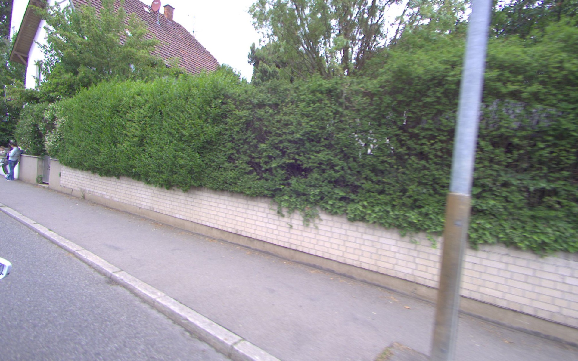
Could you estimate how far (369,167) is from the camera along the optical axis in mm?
4247

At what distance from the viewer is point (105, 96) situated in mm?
7445

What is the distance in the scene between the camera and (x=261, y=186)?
5.29 m

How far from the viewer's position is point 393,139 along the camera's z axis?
13.3ft

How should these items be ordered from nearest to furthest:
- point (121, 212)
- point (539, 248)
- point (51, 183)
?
point (539, 248) → point (121, 212) → point (51, 183)

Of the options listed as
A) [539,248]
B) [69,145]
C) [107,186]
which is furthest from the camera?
[69,145]

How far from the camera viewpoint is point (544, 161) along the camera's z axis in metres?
3.68

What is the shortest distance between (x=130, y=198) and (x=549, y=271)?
844 centimetres

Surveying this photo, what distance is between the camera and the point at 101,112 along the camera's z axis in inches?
308

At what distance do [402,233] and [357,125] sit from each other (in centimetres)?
160

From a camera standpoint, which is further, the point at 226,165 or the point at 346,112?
the point at 226,165

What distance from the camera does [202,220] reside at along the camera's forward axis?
248 inches

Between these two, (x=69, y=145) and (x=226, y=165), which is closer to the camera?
(x=226, y=165)

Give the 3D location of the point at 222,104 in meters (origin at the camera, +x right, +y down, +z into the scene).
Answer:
(-1.31, -1.56, 5.70)

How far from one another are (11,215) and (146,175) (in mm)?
2750

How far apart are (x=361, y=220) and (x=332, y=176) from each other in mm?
783

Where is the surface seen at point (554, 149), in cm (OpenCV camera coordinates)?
(291, -41, 326)

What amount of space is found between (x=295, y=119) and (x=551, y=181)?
3.33 metres

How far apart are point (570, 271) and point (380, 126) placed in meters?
2.57

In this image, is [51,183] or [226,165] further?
[51,183]

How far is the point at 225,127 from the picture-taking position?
5.70m

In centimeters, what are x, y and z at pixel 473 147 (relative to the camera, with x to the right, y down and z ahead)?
(137, -29, 221)

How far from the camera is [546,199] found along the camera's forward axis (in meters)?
3.57
